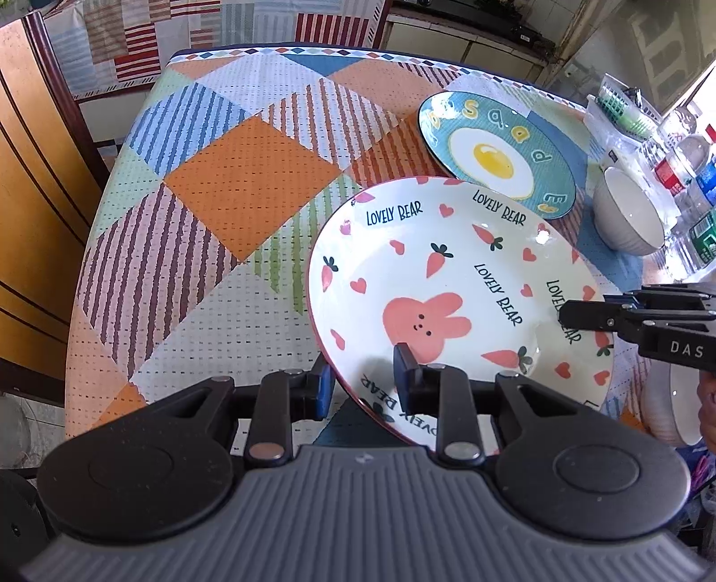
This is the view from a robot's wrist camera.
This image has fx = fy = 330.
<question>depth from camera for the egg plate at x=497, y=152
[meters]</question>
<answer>0.348 meters</answer>
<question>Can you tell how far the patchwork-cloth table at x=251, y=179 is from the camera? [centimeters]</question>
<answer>27.3 centimeters</answer>
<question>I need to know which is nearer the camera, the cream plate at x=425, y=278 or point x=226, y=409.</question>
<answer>Point x=226, y=409</answer>
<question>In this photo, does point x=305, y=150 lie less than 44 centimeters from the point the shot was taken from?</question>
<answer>Yes</answer>
